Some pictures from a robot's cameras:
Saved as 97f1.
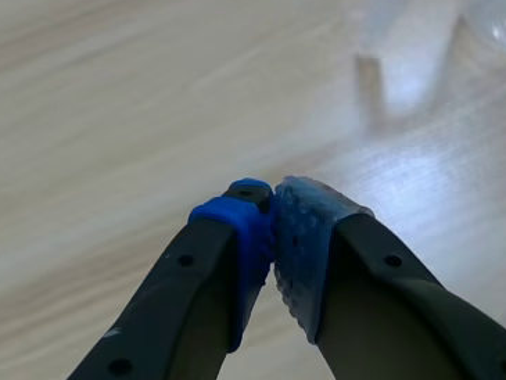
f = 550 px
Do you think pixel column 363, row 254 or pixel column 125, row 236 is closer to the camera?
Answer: pixel column 363, row 254
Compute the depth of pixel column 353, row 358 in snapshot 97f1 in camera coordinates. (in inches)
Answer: roughly 3.5 inches
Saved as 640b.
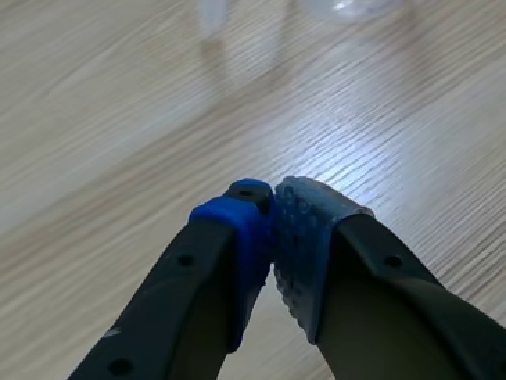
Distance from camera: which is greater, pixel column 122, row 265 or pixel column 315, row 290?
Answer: pixel column 122, row 265
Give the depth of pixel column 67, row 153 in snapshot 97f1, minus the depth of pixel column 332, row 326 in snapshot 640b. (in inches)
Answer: 8.4 inches
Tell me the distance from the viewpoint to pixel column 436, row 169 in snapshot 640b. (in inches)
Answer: roughly 10.6 inches
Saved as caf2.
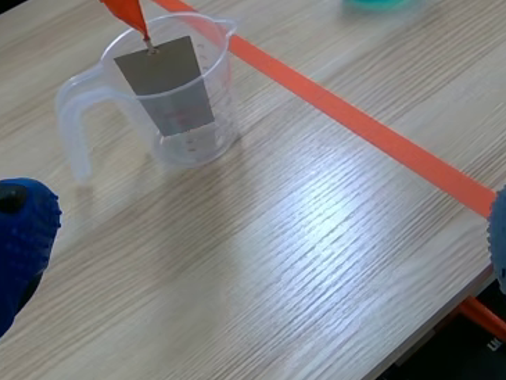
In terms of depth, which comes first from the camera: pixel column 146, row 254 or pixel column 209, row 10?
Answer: pixel column 146, row 254
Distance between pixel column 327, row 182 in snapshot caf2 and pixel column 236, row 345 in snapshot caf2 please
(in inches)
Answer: roughly 5.1 inches
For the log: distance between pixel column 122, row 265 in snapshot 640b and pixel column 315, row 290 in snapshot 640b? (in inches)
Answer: roughly 7.2 inches
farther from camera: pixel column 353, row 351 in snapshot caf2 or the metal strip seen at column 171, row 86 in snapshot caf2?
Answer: the metal strip seen at column 171, row 86 in snapshot caf2
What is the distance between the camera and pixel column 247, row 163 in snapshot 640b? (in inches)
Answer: roughly 11.2 inches
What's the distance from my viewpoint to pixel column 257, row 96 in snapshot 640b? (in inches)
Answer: roughly 12.1 inches
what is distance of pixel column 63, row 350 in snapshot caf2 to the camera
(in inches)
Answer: roughly 13.2 inches
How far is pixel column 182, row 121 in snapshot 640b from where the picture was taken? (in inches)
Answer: roughly 12.0 inches
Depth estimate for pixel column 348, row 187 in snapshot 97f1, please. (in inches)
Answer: roughly 10.8 inches
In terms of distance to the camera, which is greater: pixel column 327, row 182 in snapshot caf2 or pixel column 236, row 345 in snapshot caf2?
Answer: pixel column 327, row 182 in snapshot caf2
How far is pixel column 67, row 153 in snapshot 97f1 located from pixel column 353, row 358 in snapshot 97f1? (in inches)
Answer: roughly 10.1 inches
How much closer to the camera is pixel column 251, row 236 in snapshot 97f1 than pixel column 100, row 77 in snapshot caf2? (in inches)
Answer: 10.6 inches
